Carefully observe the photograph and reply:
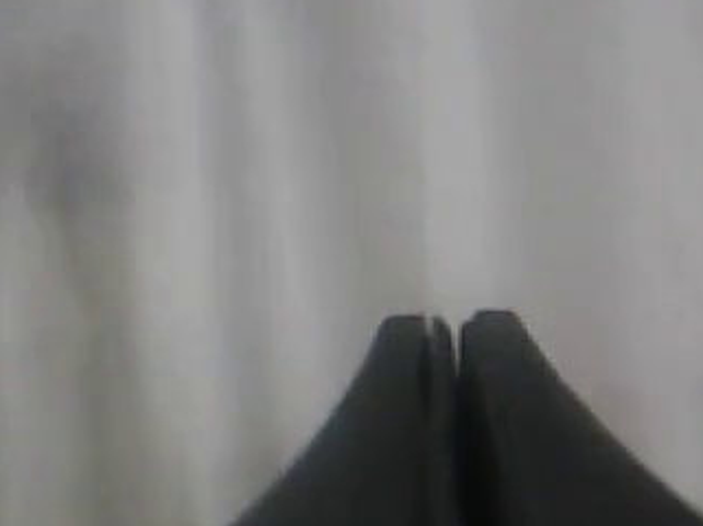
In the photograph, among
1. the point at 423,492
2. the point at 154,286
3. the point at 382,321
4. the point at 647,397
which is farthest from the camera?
the point at 647,397

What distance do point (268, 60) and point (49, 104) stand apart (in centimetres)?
12.3

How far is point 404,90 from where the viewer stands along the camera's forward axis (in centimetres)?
65.1

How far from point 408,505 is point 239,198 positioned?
1.904 feet

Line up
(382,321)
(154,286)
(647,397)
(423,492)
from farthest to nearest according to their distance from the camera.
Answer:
1. (647,397)
2. (382,321)
3. (154,286)
4. (423,492)

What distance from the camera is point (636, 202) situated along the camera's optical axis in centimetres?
70.4

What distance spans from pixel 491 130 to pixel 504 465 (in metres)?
0.598

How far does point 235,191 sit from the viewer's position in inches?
25.56

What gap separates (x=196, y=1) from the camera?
0.608m

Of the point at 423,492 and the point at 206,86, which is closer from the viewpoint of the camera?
the point at 423,492

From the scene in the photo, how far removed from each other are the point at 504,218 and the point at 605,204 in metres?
0.070

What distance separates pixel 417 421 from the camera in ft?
0.302

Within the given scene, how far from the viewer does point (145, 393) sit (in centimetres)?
65.6

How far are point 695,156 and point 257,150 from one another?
0.291 metres

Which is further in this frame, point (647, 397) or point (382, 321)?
point (647, 397)

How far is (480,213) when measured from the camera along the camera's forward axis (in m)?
0.684

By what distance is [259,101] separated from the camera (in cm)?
63.8

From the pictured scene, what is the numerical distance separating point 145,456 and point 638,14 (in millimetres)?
407

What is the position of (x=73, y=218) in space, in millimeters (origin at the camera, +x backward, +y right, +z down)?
(-620, -154, -26)

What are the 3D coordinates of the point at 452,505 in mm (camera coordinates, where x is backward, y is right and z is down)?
(-106, 10, 23)

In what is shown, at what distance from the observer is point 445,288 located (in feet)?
2.276

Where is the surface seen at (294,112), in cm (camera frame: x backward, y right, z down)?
(-64.3, -3.4, -9.0)

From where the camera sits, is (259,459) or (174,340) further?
(259,459)
